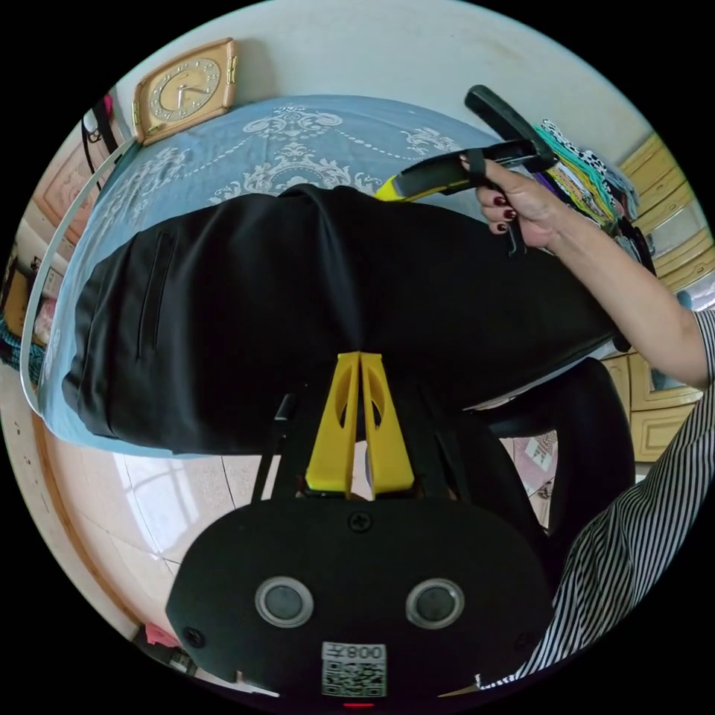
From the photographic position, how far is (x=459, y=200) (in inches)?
13.86

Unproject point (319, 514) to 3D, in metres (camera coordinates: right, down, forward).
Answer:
(-0.011, 0.041, 0.048)

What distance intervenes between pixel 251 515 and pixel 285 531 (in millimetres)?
11

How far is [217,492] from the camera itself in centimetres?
79.1

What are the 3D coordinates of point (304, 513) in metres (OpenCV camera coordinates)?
(-0.015, 0.041, 0.048)

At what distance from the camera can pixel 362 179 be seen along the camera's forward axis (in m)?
0.317

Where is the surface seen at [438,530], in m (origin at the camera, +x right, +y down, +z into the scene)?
(0.021, 0.045, 0.044)

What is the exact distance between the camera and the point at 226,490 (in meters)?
0.797

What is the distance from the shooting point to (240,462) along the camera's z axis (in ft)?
2.594

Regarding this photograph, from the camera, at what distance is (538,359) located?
0.268m

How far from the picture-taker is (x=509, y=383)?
24.8 centimetres

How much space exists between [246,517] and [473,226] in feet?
1.411

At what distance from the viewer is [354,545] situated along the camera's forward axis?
0.042 m

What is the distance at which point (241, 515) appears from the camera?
4.5 cm
